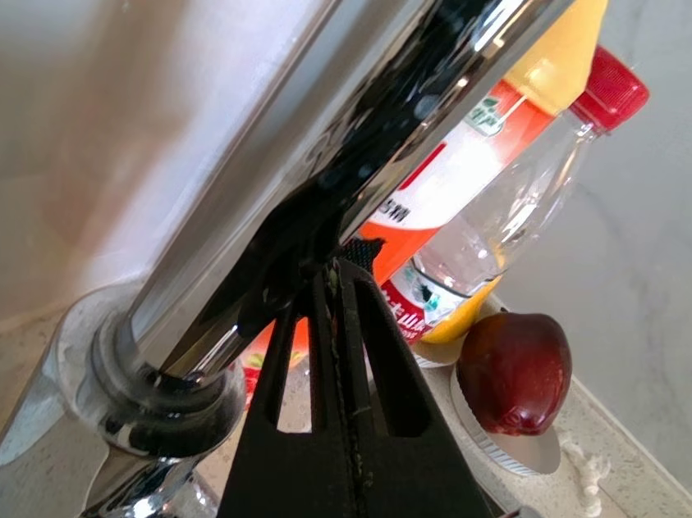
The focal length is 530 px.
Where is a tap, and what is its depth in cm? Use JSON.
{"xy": [89, 490], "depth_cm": 11.4}
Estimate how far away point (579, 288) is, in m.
0.40
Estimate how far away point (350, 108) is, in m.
0.07
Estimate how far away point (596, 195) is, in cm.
37.4
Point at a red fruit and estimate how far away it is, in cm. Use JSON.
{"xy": [516, 361], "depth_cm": 34.8}
